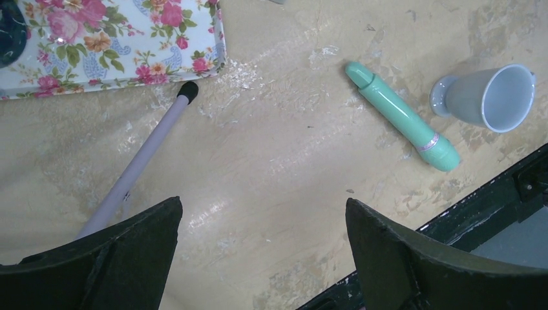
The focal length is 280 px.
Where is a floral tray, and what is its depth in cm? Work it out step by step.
Position in the image: (105, 44)
Edges: (25, 48), (223, 37)
Size in pixels = sqrt((223 - 25)^2 + (48 - 37)^2) = 198 px
True size: about 20.4 cm
Distance = focal length * true size / size in pixels = 280 * 20.4 / 198 = 28.8 cm
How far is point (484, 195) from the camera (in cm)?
51.2
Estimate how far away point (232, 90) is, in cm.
35.3
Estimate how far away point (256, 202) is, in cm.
39.8
